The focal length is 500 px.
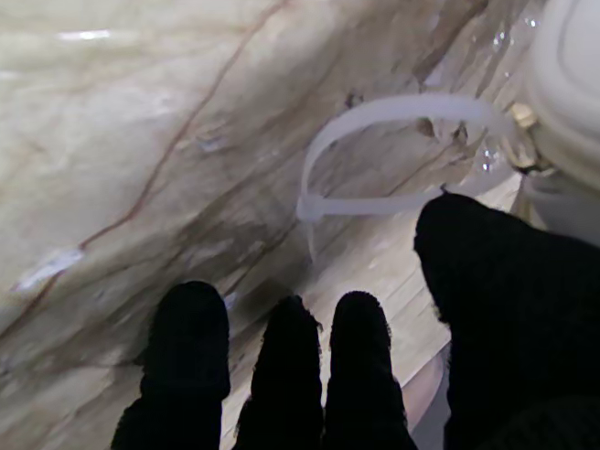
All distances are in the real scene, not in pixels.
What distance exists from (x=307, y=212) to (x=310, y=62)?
49 mm

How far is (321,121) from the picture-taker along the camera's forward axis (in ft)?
0.407

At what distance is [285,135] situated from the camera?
11.8cm

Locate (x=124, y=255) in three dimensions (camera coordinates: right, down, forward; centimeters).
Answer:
(-3.5, 0.6, 10.5)

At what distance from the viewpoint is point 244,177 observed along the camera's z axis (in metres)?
0.116

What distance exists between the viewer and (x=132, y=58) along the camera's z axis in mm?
79

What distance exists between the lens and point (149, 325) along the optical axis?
12.2 cm

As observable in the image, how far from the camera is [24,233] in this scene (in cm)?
8.5

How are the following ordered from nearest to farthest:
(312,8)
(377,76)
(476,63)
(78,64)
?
(78,64)
(312,8)
(377,76)
(476,63)

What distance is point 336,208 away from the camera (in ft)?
0.505

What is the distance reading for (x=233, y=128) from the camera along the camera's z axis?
0.342 ft

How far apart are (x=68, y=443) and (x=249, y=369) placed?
2.37 inches

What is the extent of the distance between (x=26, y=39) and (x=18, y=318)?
0.169 ft

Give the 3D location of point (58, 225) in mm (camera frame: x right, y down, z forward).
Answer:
(-41, 0, 89)

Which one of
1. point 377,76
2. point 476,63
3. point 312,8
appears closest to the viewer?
point 312,8

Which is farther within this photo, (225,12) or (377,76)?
(377,76)

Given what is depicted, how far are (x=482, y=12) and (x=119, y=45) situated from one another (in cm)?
11.7

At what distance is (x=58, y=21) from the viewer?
2.72 inches

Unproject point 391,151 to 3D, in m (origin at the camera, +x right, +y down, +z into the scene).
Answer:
(0.030, -0.024, 0.158)

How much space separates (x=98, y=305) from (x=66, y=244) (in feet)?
0.066

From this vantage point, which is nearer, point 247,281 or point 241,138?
point 241,138

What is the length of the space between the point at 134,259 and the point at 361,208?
72 mm

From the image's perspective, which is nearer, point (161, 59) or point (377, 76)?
point (161, 59)
